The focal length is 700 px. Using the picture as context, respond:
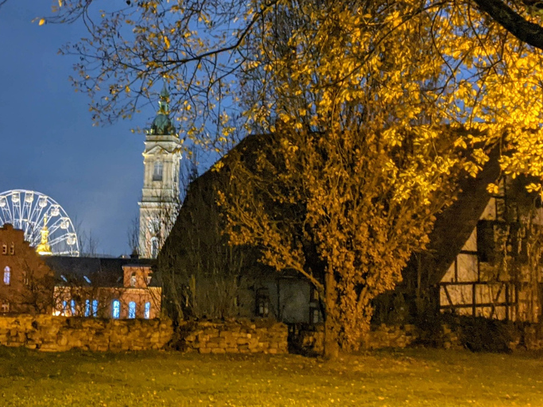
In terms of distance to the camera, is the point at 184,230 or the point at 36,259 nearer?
the point at 184,230

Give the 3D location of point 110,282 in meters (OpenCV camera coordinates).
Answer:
(-8.87, 4.37, 38.73)

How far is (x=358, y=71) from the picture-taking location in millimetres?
12211

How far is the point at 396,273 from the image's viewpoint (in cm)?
1728

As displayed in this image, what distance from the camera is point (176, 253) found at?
27.5 m

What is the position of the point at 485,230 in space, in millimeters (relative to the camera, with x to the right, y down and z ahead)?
(8071, 1035, 26397)

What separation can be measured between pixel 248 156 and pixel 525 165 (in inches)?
361

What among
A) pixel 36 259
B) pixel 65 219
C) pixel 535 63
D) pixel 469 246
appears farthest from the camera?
pixel 65 219

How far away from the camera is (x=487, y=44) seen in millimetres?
12465

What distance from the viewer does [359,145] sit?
16817 mm

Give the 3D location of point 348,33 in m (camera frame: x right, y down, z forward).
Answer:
(1.33, -2.92, 12.05)

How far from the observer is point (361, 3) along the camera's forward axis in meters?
12.5

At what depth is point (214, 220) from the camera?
1015 inches

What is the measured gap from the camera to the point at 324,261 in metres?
17.4

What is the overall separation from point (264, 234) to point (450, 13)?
282 inches

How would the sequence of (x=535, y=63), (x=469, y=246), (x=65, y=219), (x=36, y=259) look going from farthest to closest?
(x=65, y=219), (x=36, y=259), (x=469, y=246), (x=535, y=63)

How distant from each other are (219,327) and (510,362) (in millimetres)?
8074

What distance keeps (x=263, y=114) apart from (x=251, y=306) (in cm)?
1604

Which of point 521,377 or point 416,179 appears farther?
point 521,377

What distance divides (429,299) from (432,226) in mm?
7372

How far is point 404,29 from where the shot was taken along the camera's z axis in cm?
1260

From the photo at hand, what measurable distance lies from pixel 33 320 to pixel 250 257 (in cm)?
1121

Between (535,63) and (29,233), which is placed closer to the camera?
(535,63)
